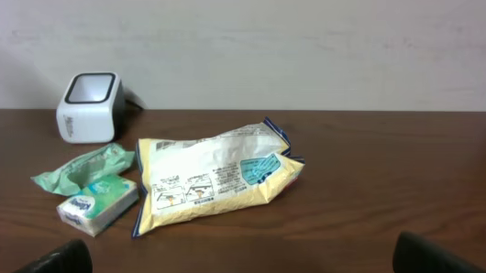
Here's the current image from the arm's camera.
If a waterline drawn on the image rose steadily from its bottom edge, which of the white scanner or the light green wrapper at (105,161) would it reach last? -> the white scanner
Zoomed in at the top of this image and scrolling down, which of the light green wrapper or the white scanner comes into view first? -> the white scanner
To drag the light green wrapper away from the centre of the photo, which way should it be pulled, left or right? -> left
